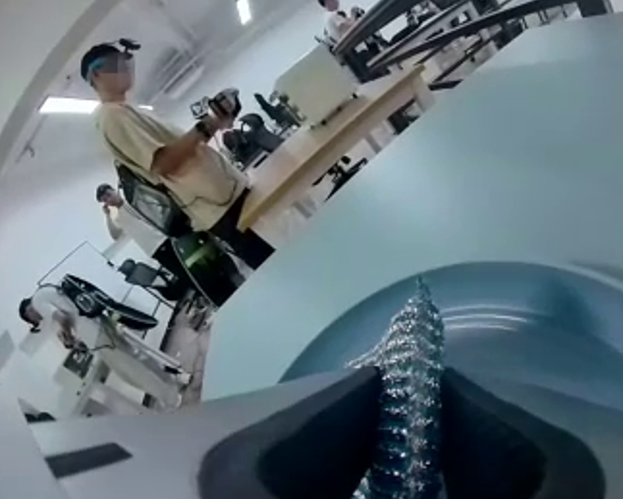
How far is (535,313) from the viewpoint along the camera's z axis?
10.6cm

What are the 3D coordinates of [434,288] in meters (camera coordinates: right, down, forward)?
(0.067, 0.022, 0.150)

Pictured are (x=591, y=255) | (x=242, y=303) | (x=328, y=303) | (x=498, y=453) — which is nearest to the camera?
(x=498, y=453)

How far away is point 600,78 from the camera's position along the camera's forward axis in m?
0.168

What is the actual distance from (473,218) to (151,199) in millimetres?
1419

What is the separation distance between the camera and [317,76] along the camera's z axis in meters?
1.137

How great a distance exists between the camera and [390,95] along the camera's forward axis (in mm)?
858

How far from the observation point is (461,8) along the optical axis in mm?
1619

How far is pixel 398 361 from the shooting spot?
0.095m

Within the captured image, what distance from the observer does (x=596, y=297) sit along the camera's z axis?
76 mm

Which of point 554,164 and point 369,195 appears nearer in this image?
point 554,164

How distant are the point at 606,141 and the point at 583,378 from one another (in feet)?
0.600

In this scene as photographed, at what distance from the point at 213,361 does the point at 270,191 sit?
2.159ft

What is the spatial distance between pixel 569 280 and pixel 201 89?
6471mm

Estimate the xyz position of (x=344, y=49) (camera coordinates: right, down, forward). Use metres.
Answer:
(0.124, -1.130, 1.448)

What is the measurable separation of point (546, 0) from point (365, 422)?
0.809 m

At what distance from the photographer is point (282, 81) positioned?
3.738ft

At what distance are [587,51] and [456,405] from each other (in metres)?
0.438

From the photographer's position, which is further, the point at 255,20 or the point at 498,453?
the point at 255,20

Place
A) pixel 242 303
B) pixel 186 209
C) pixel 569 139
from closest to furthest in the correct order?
pixel 569 139
pixel 242 303
pixel 186 209

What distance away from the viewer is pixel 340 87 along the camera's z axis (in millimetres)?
1166

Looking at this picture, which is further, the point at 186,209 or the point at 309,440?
the point at 186,209

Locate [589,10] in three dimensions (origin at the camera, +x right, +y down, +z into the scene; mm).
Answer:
(485, -464, 276)
